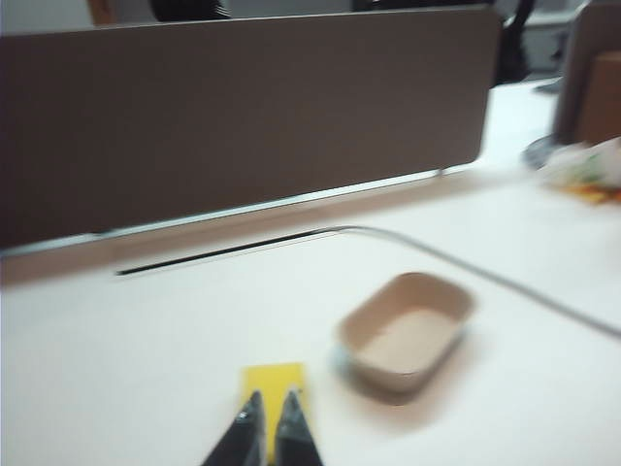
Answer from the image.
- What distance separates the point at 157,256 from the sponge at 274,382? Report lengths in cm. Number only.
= 38.0
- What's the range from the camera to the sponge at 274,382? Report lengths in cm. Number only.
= 45.8
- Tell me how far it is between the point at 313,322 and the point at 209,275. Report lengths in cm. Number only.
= 20.3
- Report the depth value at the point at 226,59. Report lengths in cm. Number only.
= 71.3
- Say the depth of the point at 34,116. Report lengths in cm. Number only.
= 66.0
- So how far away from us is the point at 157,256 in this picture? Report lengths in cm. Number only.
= 74.2
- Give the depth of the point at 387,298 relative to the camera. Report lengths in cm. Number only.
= 56.6
